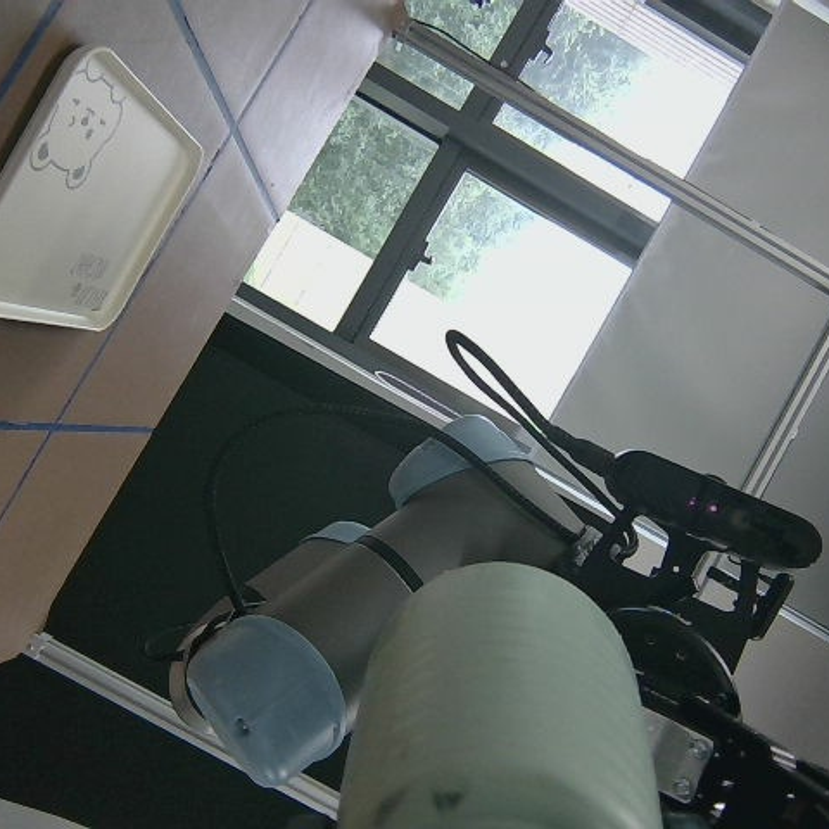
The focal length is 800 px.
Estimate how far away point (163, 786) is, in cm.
165.4
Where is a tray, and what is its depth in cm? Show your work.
Position in the image: (94, 185)
Opposite edges: (18, 318), (147, 89)
Size in pixels = √((147 - 18)² + (318 - 89)²) = 263 px
True size ≈ 22.3 cm
Depth = focal length × true size / size in pixels = 800 × 22.3 / 263 = 67.8 cm
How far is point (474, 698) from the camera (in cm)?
13.8
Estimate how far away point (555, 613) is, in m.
0.165
